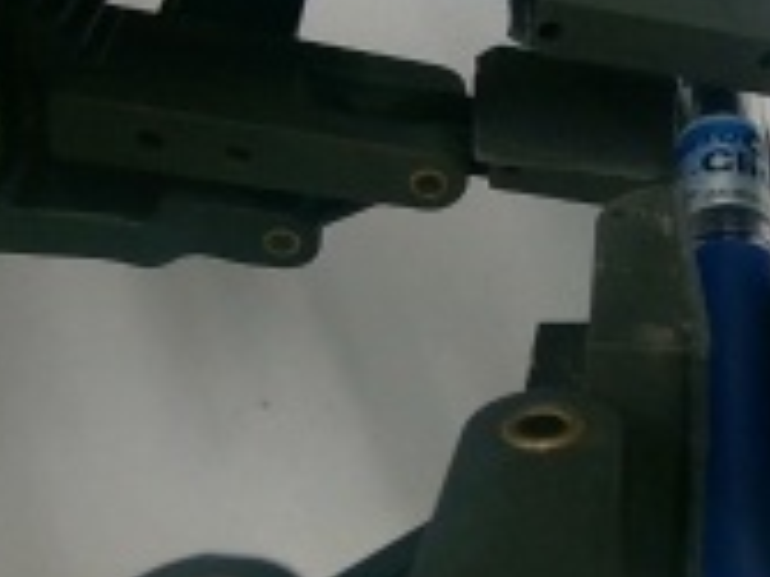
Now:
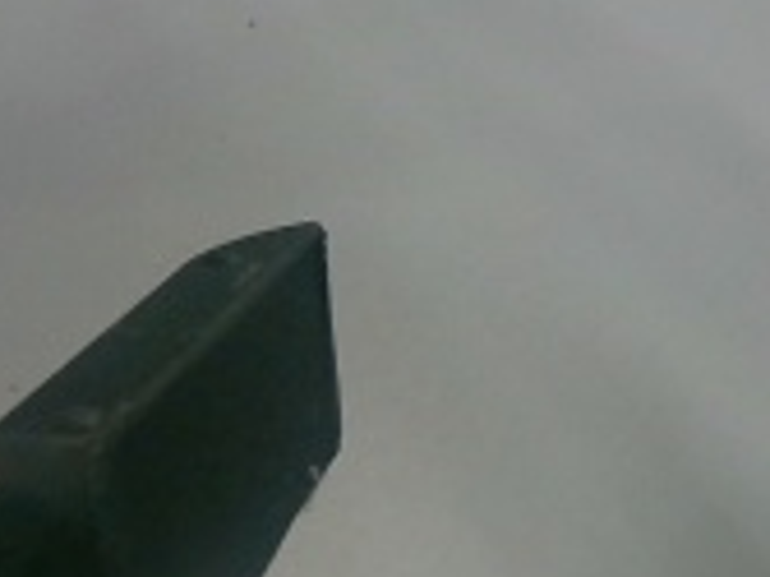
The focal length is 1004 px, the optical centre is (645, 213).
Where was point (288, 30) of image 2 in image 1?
hidden
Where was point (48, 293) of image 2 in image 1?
[297, 303]
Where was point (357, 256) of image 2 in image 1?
hidden
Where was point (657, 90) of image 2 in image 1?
out of view
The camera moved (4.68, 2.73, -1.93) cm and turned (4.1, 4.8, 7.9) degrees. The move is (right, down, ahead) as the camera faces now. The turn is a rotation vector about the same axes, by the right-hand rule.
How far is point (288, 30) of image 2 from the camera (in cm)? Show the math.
In image 1: hidden, so can't triangulate
Depth by eye ≈ 25.8 cm
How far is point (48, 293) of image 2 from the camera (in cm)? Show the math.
In image 1: (297, 303)
Lens distortion: small
Corrected for the turn = (297, 303) rotated by (-4.1, -4.8, -7.9) degrees = (217, 435)
Disparity in x = 217 − 48 = 169 px
Pixels from centre = 217 − 645 = -428 px
Depth = (focal length × move right − pixels from centre × move ahead) ÷ disparity = (1004 × 4.68 − (-428) × (-1.93)) ÷ 169 = (4698.72 − 826.04) ÷ 169 = 3872.68 ÷ 169 = 22.9 cm
